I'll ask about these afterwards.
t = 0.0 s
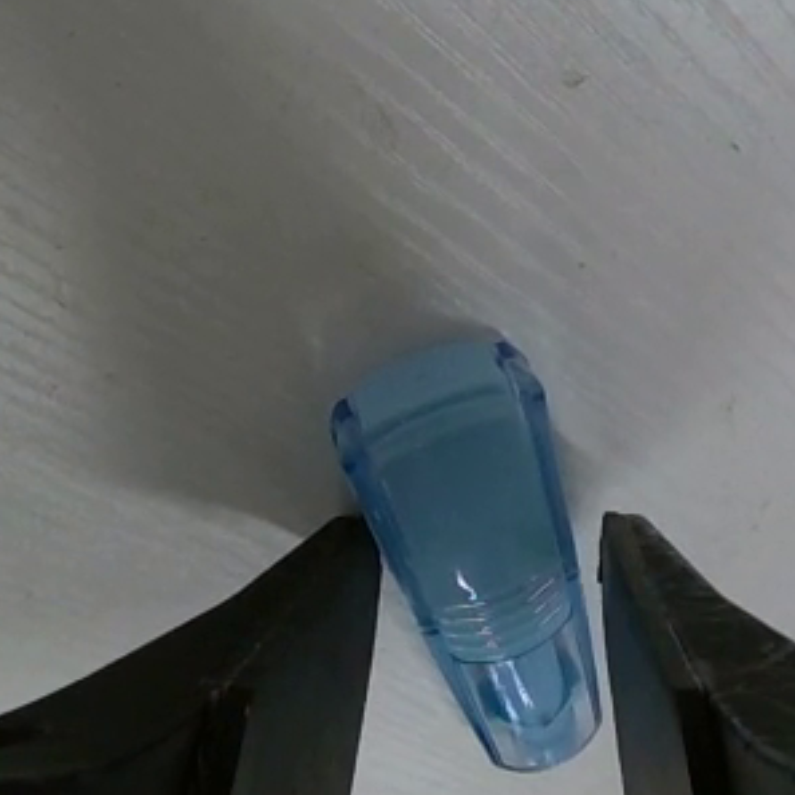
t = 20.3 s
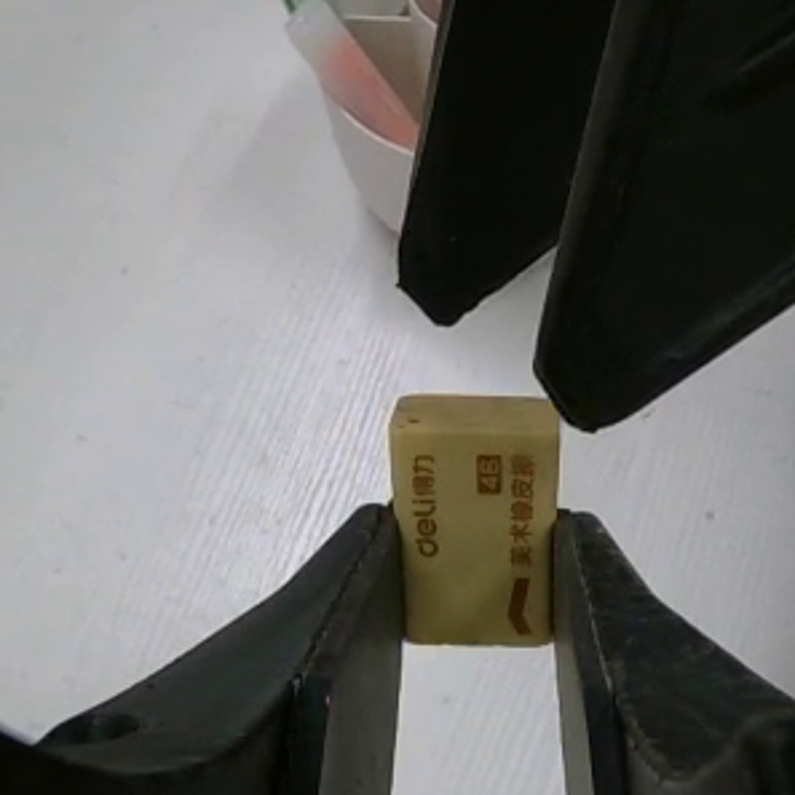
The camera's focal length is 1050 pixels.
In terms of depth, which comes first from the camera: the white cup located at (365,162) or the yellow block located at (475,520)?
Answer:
the yellow block
